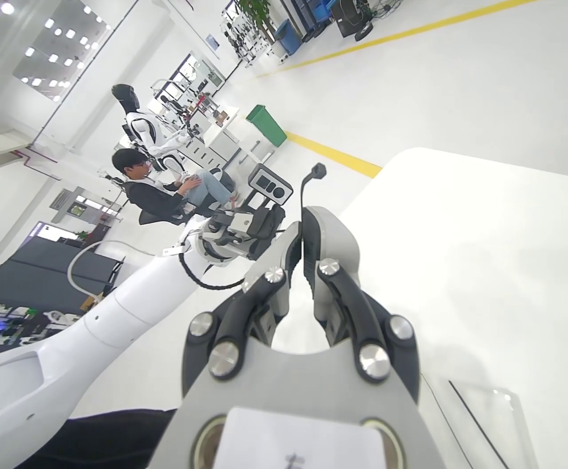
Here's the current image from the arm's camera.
I need to know if the spot at (301,309) is closer than 2 ft to the camera.

yes

In terms of distance from the camera, by what margin does the spot at (318,46) exceed the spot at (348,42)? [feet] Number only.

2.5

Which of these two is further from the camera: the spot at (425,367), the spot at (92,406)?

spot at (92,406)

